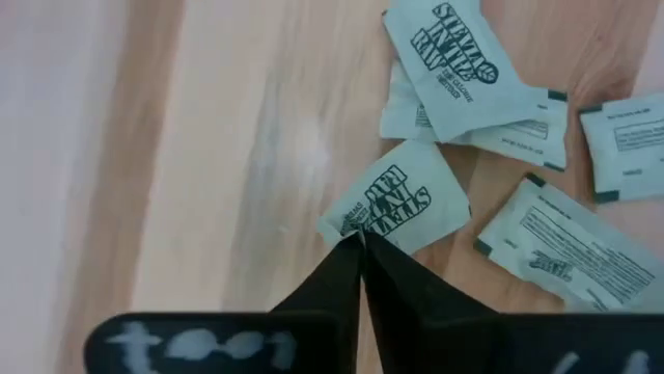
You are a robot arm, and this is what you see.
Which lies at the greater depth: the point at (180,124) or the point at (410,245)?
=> the point at (180,124)
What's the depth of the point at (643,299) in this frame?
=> It's about 11.0 cm away.
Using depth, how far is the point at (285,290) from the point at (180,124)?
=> Around 8.2 cm, point to point.
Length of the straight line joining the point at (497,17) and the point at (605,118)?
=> It comes to 5.0 cm.
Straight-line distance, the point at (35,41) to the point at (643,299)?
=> Approximately 26.2 cm.
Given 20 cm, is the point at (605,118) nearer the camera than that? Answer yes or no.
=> Yes.
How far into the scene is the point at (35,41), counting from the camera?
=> About 15.0 cm from the camera.
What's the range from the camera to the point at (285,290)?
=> Roughly 13.5 cm from the viewpoint.
